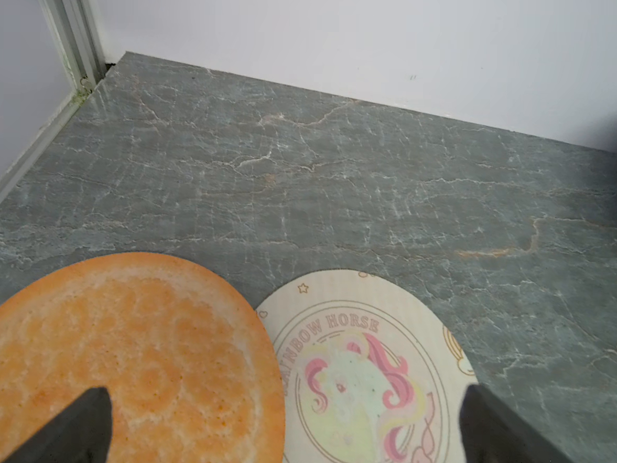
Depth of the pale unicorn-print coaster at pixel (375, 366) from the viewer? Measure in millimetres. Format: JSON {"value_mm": 254}
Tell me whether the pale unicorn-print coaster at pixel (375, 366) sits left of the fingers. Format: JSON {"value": false}
